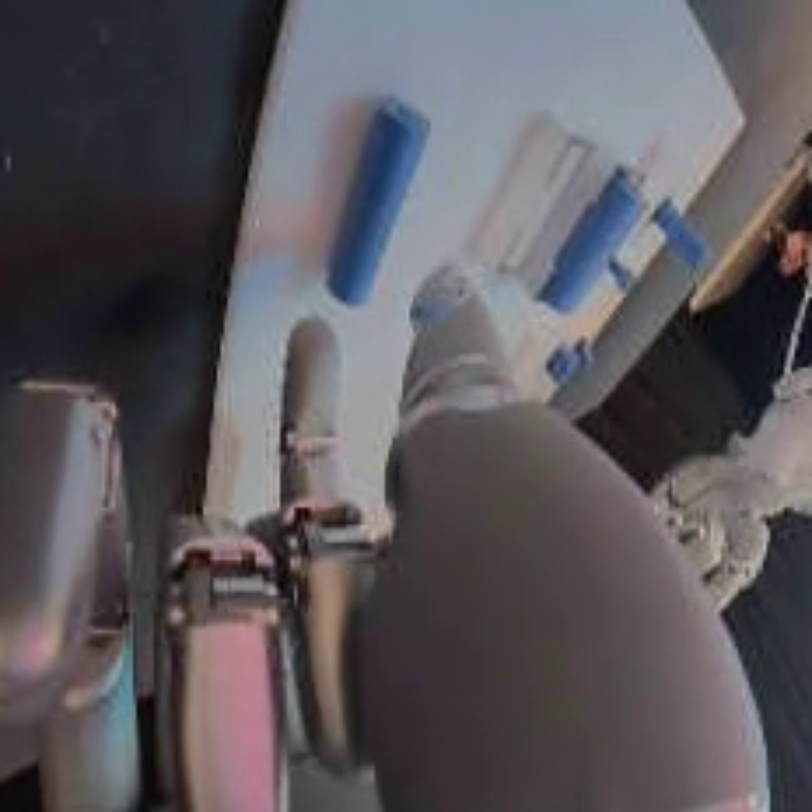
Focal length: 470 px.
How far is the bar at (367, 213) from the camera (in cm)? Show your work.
True size ≈ 5.0 cm
Opposite edges: (336, 300), (407, 106)
Size in the image = √((407 - 336)² + (300 - 106)²) = 207 px
Depth = focal length · true size / size in the image = 470 · 5.0 / 207 = 11.4 cm
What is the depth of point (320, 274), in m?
0.14
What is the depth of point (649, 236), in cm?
30.5
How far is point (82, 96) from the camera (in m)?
0.07
